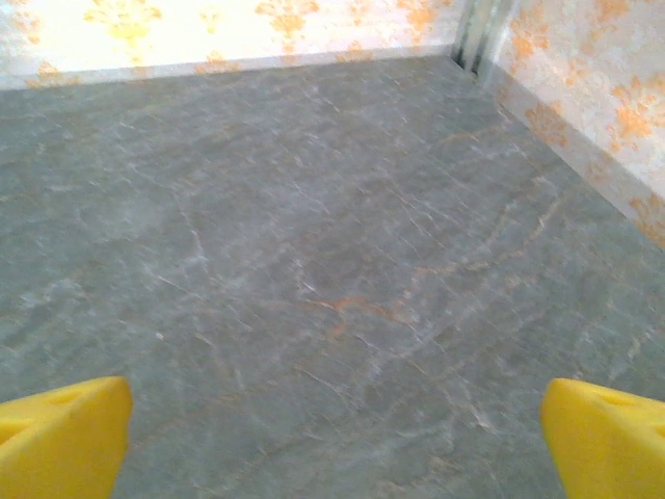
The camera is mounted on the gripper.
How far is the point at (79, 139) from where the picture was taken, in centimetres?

28.1

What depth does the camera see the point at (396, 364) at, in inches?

7.4

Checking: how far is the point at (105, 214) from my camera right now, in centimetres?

23.6

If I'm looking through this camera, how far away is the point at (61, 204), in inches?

9.4

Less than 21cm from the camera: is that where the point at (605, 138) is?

No.

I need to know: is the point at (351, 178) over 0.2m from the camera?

Yes.

